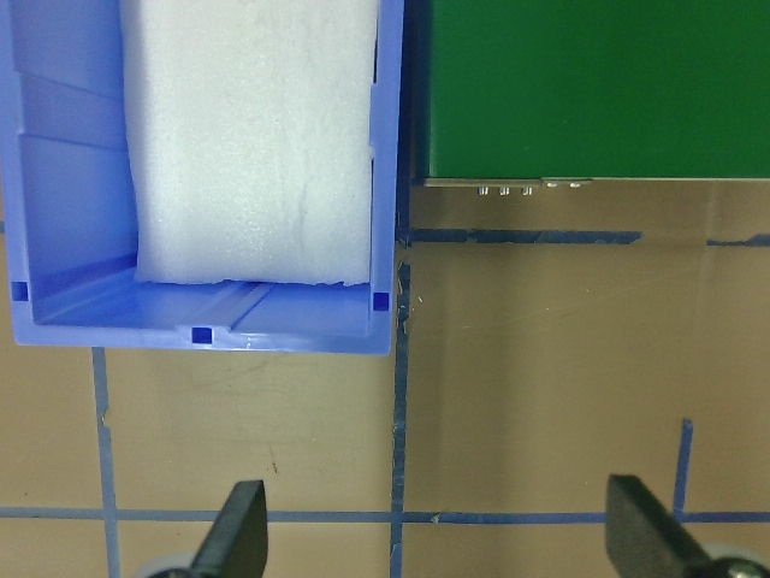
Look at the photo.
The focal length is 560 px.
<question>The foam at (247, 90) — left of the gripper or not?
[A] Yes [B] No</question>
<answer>A</answer>
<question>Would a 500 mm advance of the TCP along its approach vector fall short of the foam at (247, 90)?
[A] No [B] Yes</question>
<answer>A</answer>
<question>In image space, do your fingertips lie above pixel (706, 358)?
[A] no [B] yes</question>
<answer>A</answer>
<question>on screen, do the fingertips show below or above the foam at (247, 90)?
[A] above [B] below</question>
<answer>B</answer>
